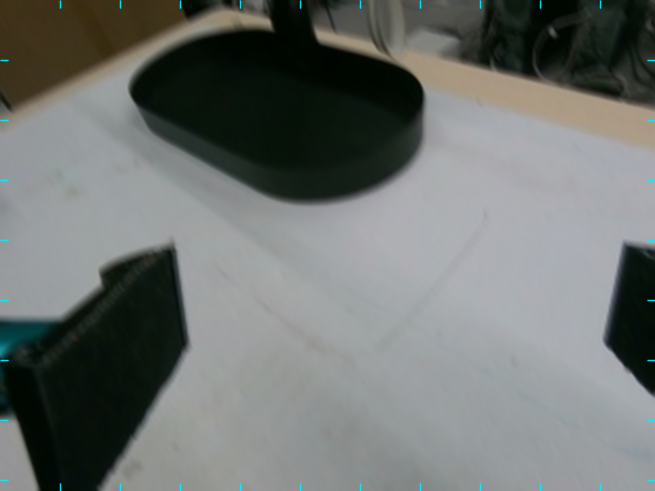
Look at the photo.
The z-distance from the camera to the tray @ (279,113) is 39.1 centimeters.
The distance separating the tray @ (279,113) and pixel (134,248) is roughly 16.9 centimeters.
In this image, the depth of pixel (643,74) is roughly 138.4 centimeters.
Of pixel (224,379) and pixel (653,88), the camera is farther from pixel (653,88).
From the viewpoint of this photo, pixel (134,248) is 30.9 centimeters away.
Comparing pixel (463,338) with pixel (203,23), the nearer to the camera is pixel (463,338).
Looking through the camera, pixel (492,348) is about 21.6 centimeters away.
